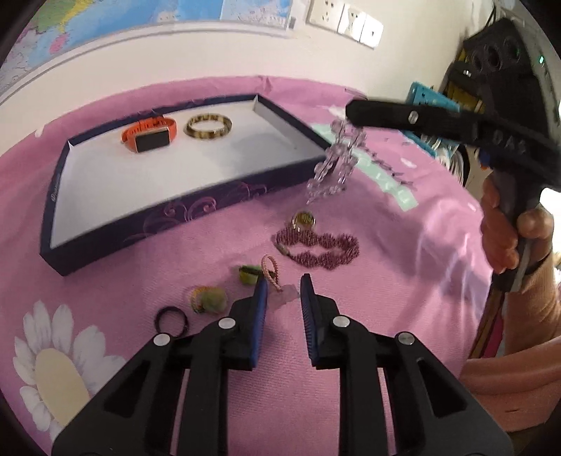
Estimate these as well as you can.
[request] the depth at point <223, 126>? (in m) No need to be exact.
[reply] Around 0.26 metres.
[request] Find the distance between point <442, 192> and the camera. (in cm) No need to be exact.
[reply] Around 30 centimetres.
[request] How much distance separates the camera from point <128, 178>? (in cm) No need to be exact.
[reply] Around 17 centimetres.
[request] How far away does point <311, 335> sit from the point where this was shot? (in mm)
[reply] Around 77 millimetres.
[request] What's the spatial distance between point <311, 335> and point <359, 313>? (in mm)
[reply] Around 82 millimetres.
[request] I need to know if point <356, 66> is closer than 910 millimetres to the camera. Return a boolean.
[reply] True
